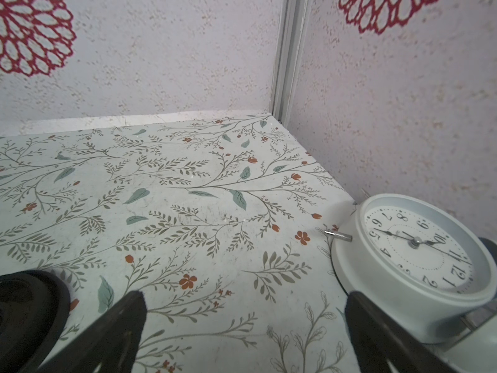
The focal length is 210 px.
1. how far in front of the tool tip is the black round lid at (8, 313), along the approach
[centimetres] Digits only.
3.7
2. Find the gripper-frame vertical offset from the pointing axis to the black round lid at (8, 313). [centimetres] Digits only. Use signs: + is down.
+6.3
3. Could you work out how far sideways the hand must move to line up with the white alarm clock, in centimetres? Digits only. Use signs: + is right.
+13.9
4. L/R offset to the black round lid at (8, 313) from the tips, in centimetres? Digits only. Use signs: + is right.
-17.8
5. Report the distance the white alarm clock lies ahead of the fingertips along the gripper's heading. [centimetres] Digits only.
6.9
